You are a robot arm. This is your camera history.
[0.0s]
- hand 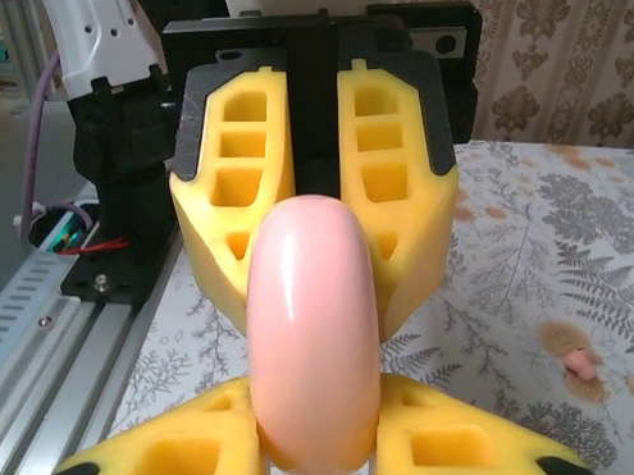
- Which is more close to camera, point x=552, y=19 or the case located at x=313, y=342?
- The case located at x=313, y=342
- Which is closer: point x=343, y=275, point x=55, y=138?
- Point x=343, y=275
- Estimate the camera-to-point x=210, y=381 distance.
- 34.8cm
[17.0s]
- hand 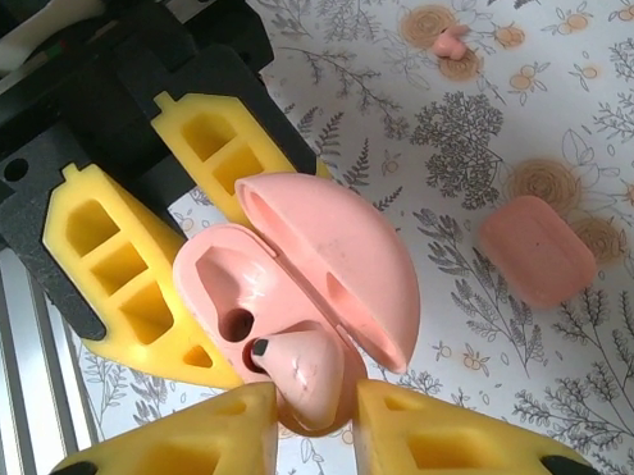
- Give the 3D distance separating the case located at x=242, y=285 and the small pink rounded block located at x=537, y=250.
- 21.0cm
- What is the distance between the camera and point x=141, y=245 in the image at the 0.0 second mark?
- 44.5cm
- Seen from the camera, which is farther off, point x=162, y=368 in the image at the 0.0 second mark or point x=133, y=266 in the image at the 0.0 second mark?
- Point x=133, y=266 in the image at the 0.0 second mark
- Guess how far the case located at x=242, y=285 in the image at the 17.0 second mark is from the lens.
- 10.5cm
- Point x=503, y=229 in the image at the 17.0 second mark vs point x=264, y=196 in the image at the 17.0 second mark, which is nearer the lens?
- Point x=264, y=196 in the image at the 17.0 second mark
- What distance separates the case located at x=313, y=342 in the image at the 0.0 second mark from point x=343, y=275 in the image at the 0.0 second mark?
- 1.1cm
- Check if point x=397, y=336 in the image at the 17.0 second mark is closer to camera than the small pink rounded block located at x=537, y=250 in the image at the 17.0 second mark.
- Yes
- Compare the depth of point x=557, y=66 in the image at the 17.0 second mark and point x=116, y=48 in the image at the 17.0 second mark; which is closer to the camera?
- Point x=116, y=48 in the image at the 17.0 second mark
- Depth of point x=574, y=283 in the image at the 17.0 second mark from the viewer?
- 26.0cm
